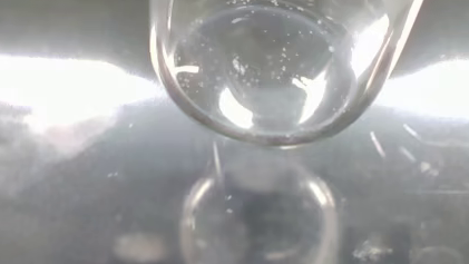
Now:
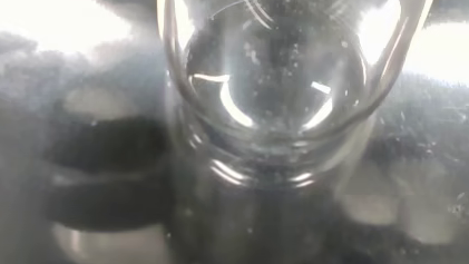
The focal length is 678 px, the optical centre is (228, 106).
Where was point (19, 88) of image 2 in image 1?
[0, 177]
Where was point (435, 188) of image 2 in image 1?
[344, 238]
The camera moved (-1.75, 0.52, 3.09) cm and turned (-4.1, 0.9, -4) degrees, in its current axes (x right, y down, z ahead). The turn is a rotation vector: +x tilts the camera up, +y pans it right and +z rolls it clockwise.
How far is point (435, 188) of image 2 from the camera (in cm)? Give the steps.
Same point in image 1: (344, 238)
Lens distortion: small
Corrected for the turn = (344, 238) rotated by (4.1, -0.9, 4) degrees = (324, 195)
Shift in x = 324 − 435 = -111 px
Pixels from centre = 324 − 228 = 96 px
Depth = (focal length × move right − pixels from centre × move ahead) ÷ shift = (678 × (-1.75) − 96 × 3.09) ÷ (-111) = (-1186.5 − 296.64) ÷ (-111) = -1483.14 ÷ (-111) = 13.4 cm
